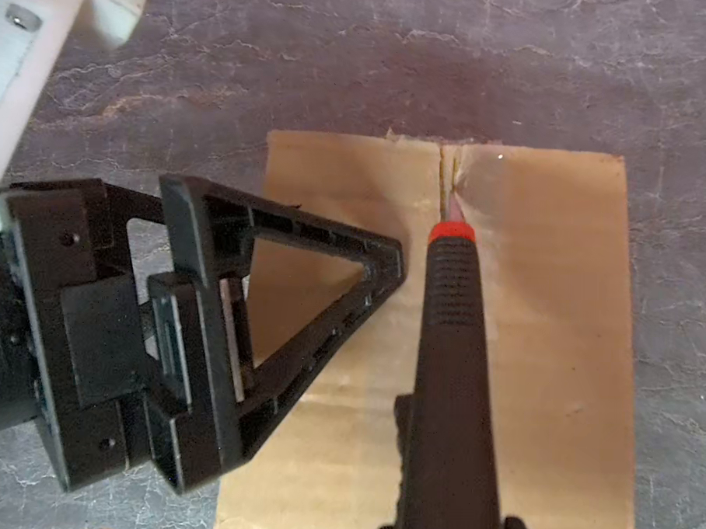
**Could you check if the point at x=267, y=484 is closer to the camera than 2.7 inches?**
No

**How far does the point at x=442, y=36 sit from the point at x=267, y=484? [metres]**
0.320

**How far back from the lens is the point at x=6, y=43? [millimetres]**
148

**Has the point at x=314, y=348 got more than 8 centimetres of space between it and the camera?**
Yes

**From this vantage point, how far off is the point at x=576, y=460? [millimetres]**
158

